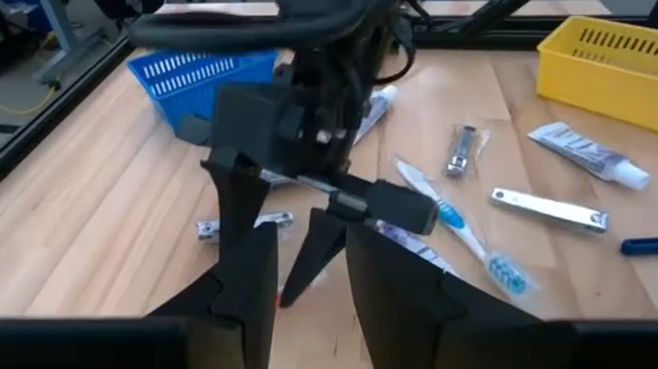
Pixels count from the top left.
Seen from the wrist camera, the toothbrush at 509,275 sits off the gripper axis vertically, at 4.2 in down.
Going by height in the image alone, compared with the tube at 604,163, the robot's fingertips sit lower.
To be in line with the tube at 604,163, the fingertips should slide 10.8 in to the right.
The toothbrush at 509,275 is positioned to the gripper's right.
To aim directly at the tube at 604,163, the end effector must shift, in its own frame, down.
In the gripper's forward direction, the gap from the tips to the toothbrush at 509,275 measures 5.6 in.
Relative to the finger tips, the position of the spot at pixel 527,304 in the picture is lower.
